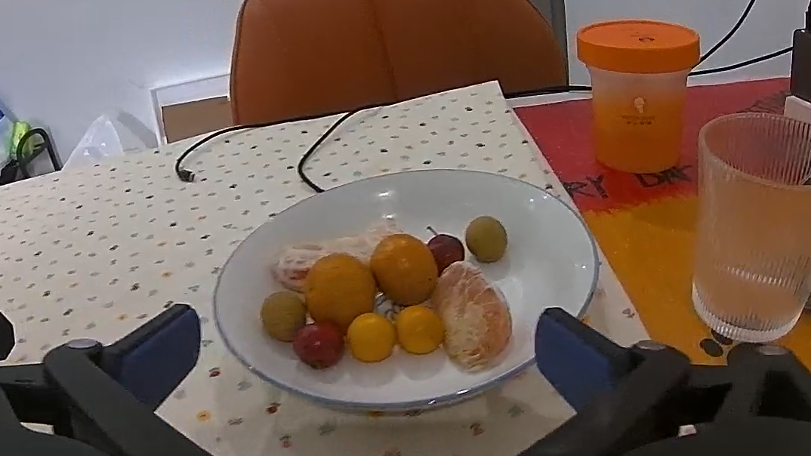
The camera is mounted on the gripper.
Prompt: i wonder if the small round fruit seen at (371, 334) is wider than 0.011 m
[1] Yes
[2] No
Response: 1

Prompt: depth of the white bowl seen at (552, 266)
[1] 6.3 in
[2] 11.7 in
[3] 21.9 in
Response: 2

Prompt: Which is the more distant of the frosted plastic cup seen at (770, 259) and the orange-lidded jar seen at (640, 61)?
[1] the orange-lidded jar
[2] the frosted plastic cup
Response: 1

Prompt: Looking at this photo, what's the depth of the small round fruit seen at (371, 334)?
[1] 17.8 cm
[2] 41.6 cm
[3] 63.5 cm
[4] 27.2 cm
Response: 4

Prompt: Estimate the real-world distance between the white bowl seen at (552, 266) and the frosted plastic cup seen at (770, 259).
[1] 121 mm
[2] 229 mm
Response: 1

